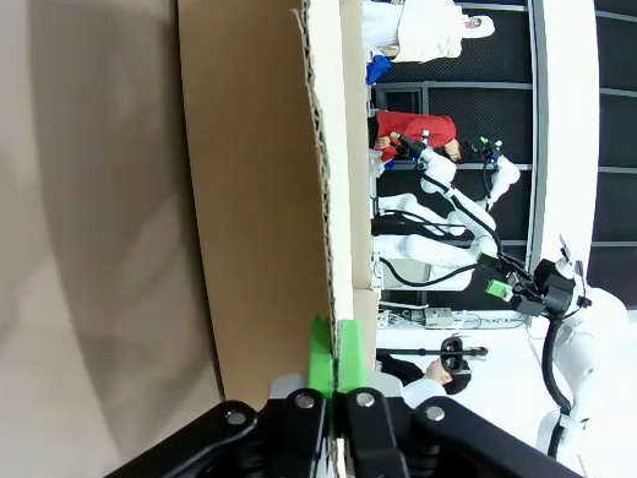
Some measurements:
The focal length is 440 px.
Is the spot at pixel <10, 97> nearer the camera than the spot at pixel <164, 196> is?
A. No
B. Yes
B. Yes
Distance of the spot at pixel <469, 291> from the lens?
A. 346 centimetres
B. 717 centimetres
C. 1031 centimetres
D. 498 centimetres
D. 498 centimetres
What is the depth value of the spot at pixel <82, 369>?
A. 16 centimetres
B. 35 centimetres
A. 16 centimetres
